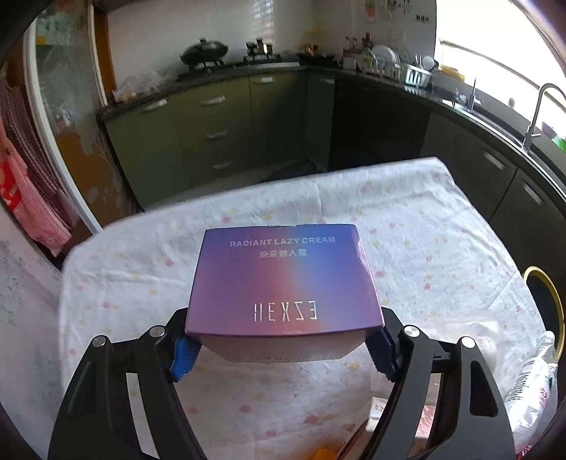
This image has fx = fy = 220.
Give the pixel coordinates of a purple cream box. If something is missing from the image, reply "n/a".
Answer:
283,283
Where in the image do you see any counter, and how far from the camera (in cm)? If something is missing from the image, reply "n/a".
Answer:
425,226, 23.0cm
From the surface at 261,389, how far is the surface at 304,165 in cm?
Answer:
159.6cm
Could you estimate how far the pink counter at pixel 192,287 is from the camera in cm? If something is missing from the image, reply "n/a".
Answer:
n/a
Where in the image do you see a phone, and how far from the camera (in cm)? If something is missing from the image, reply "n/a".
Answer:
n/a
